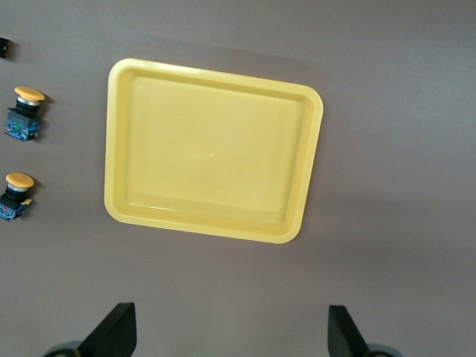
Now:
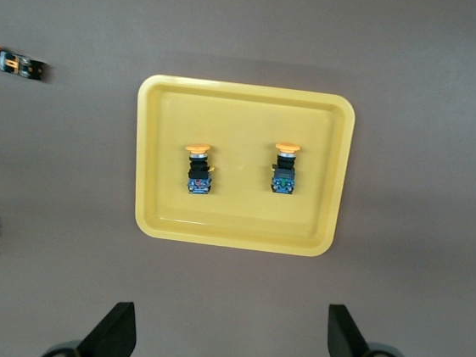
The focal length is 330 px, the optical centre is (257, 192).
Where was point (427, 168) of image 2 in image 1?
[391, 160]
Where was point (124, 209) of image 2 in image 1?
[93, 194]
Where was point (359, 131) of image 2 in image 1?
[327, 123]
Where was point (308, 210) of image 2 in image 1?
[277, 199]
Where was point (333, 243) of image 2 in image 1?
[300, 231]
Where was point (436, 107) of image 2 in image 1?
[400, 102]
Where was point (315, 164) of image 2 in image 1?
[284, 154]
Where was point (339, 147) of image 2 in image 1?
[308, 138]
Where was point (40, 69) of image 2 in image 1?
[5, 47]
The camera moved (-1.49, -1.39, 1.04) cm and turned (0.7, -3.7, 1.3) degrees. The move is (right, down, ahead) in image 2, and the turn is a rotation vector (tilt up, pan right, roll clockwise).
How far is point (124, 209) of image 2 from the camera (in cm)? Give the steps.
In image 1: (93, 194)
Lens distortion: small
Without the rotation = (93, 194) rotated by (-0.7, 3.7, -1.3) degrees = (119, 201)
Disparity in y = 201 − 209 = -8 px, too small to triangulate
Depth by eye ≈ 57.9 cm
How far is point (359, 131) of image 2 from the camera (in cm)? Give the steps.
In image 1: (327, 123)
Lens distortion: small
Without the rotation = (327, 123) rotated by (-0.7, 3.7, -1.3) degrees = (348, 124)
Disparity in x = 348 − 359 = -11 px
Pixels from centre = 348 − 257 = 91 px
Depth = (focal length × move right − pixels from centre × move ahead) / disparity = (330 × (-1.49) − 91 × 1.04) / (-11) = (-491.7 − 94.64) / (-11) = -586.34 / (-11) = 53.3 cm
